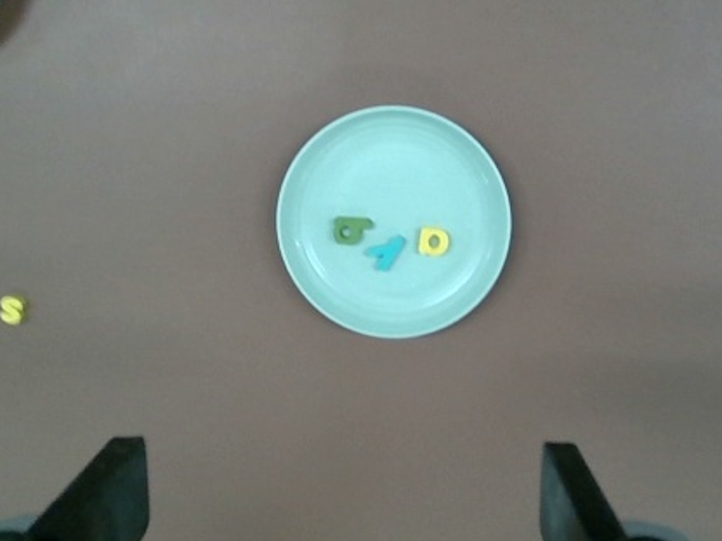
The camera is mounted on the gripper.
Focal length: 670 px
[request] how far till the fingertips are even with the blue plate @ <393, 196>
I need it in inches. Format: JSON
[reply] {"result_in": 16.9}
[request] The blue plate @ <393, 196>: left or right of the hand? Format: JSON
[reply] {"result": "right"}
